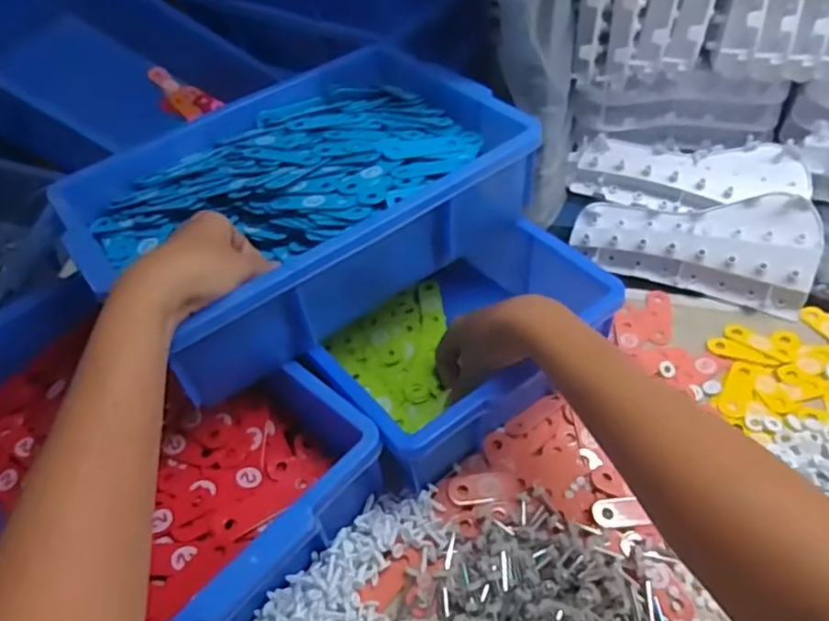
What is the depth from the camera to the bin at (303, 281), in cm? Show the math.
Edges: (95, 294), (465, 78)
Actual size parallel to the image plane ≈ 38.3 cm
Size in the image = sqrt((465 - 95)^2 + (294 - 78)^2) = 428 px
Focal length ≈ 640 px
Distance from the camera = focal length * actual size / size in the image = 640 * 38.3 / 428 = 57.3 cm
